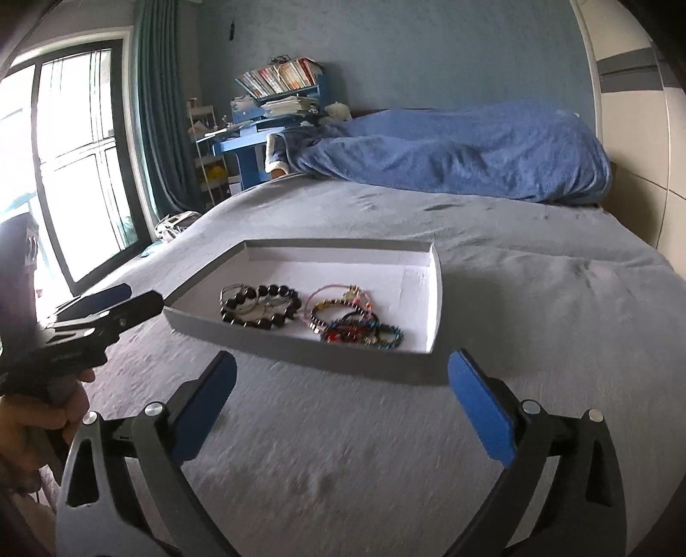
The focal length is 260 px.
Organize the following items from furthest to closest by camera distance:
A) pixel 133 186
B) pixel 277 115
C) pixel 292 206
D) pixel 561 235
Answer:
pixel 133 186 → pixel 277 115 → pixel 292 206 → pixel 561 235

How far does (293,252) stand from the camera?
15.15 inches

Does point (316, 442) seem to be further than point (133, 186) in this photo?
No

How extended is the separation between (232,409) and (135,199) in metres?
2.219

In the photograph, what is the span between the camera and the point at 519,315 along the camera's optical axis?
234 mm

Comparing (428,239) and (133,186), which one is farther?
(133,186)

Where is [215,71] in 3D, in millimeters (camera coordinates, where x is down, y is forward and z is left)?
(-1836, 1567, 1081)

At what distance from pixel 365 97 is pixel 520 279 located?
5.528 ft

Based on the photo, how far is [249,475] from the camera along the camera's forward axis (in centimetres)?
13.0

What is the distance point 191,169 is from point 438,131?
187.1cm

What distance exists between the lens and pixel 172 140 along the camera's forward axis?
155.5cm

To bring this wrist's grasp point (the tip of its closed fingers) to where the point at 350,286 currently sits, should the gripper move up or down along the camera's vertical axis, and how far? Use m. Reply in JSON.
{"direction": "up", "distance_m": 0.030}

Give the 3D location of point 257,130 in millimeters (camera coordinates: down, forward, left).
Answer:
(-923, 1378, 506)

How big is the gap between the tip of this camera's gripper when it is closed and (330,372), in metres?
0.088

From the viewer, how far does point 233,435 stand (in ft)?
0.519

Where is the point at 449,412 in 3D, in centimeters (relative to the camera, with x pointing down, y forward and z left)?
(9.4, 15.9, -7.9)

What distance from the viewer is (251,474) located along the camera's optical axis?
131 millimetres

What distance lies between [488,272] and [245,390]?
1.060 feet

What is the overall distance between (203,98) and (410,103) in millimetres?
1812

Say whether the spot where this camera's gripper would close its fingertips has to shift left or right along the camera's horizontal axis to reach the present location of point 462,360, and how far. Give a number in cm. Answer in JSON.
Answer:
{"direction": "right", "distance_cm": 4.9}

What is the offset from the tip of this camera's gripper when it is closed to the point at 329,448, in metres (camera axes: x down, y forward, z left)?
(0.074, 0.020, 0.008)

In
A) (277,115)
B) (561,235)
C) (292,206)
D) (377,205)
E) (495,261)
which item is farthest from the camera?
(277,115)

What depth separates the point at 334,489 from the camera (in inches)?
4.81

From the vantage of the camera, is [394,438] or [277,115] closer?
[394,438]

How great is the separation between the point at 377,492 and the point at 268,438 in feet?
0.274

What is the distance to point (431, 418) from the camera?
0.159m

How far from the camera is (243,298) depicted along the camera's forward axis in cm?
29.8
